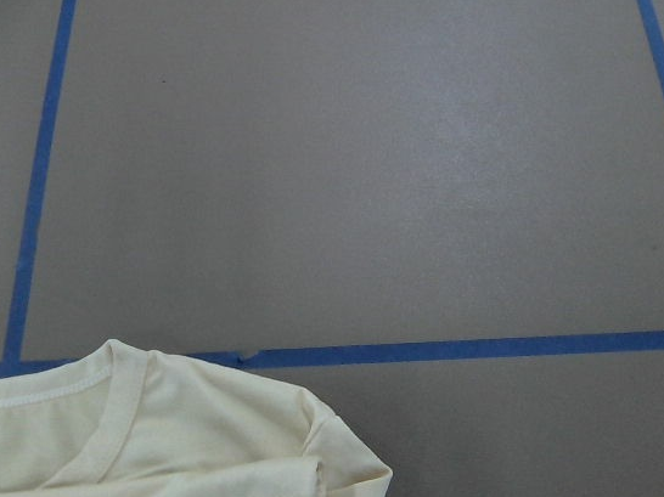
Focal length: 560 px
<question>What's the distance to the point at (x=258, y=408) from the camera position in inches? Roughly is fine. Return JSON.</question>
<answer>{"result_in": 11}</answer>
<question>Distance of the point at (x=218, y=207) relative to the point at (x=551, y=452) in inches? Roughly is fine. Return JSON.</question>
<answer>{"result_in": 9}</answer>
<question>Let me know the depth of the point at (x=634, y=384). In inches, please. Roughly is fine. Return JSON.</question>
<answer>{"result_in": 11}</answer>
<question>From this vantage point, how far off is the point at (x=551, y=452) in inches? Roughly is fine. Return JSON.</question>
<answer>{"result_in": 11}</answer>
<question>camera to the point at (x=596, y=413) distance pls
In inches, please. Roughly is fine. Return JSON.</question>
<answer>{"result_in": 11}</answer>
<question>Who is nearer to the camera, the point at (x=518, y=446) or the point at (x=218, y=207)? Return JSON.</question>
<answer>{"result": "point at (x=518, y=446)"}</answer>
